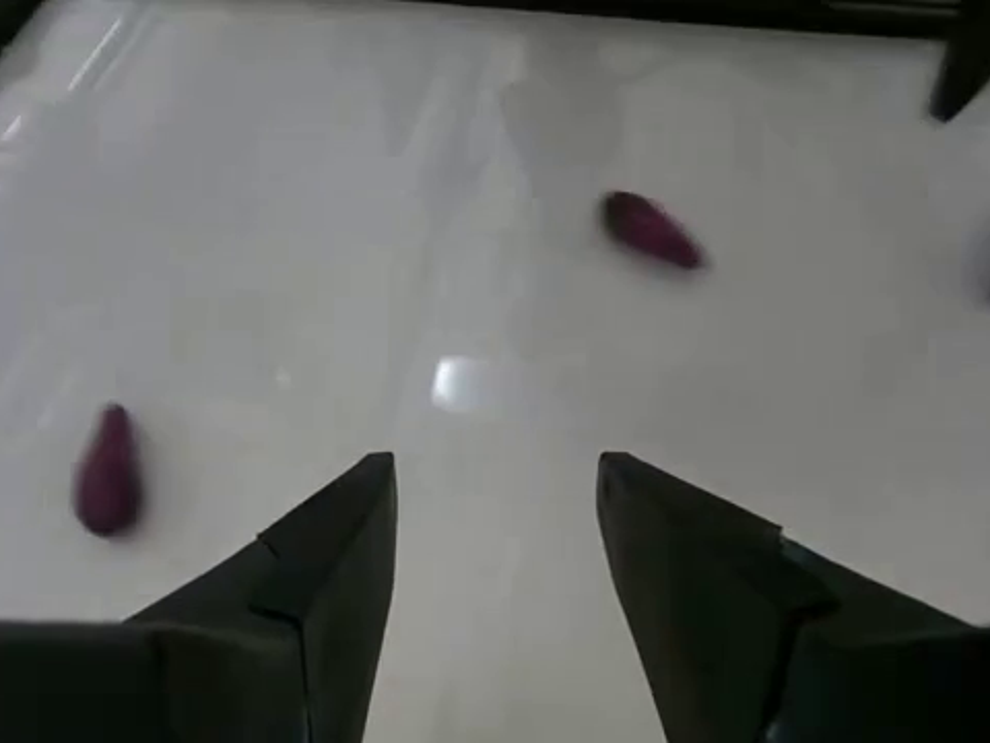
Prompt: How much more forward travel do the fingers need to be level with the dark purple eggplant at pixel (x=110, y=488) (millimetres)? Roughly is fine.
Response: 138

Prompt: Should you shift left or right to be lined up with the dark purple eggplant at pixel (x=110, y=488)?
Response: left

